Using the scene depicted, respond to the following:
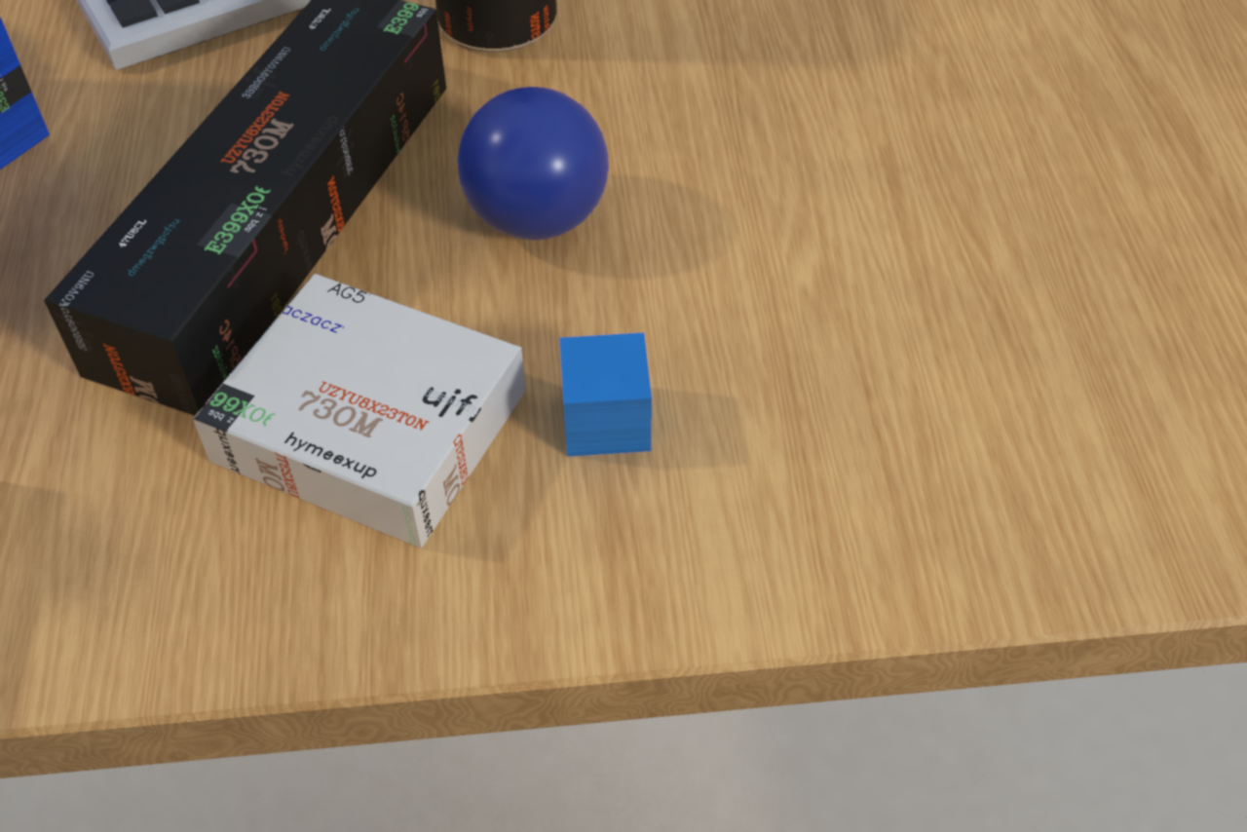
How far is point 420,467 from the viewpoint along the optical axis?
451 mm

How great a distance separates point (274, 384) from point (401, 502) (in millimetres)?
67

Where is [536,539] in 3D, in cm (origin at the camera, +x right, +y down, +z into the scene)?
(-2.8, 4.0, 46.3)

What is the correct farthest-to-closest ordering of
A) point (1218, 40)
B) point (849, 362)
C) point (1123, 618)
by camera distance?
point (1218, 40), point (849, 362), point (1123, 618)

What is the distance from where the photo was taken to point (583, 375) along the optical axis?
0.469m

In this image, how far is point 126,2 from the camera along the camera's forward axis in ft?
2.026

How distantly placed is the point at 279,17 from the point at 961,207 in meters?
0.314

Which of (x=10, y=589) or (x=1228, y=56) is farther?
(x=1228, y=56)

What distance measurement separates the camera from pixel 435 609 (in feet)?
1.466

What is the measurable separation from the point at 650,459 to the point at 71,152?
28.4cm

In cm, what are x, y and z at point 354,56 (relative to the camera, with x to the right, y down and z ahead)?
(-10.5, -14.0, 55.4)

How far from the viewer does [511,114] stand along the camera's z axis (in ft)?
1.671

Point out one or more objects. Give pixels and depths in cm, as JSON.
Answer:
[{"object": "cube", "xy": [606, 394], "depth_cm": 46.4}, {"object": "box", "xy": [249, 202], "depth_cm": 50.3}]

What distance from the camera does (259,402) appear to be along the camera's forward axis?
1.533 feet

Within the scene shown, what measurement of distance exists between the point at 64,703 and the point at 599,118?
31.2 cm

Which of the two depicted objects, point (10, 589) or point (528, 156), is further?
point (528, 156)

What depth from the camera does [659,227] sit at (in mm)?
553

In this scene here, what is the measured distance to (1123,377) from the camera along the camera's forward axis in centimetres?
50.4
